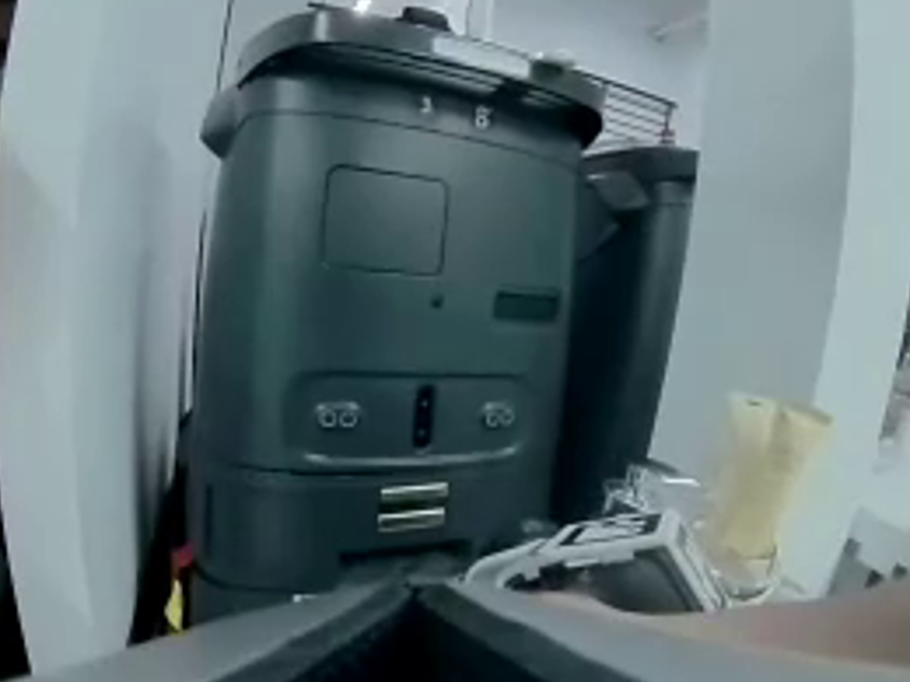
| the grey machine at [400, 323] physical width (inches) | 20.3 |
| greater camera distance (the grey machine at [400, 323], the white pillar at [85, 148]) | grey machine |
